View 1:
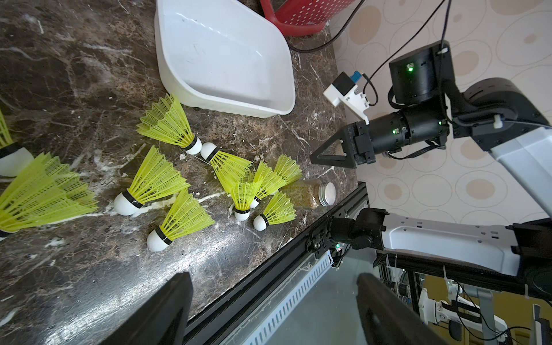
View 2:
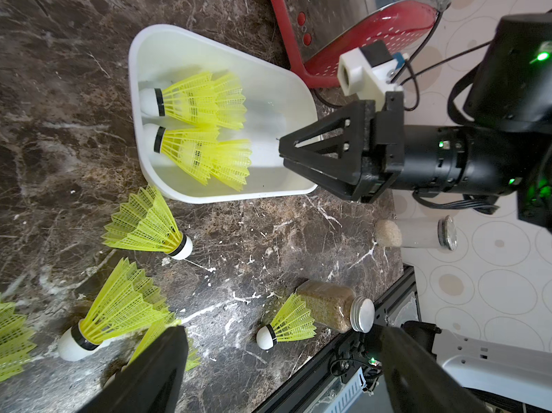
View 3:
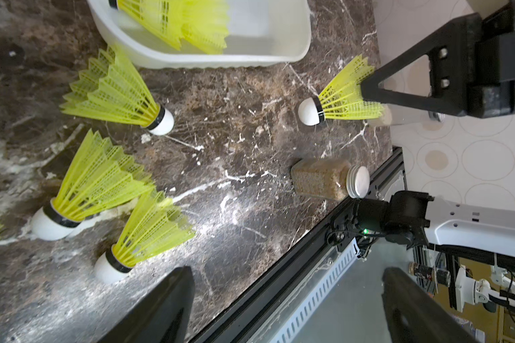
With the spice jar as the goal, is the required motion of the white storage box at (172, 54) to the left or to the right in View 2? Right
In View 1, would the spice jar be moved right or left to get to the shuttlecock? Left
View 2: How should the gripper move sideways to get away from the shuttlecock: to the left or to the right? Left
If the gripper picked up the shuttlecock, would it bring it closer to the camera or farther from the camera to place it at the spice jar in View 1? Farther
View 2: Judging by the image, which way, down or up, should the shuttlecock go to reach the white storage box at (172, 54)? Up
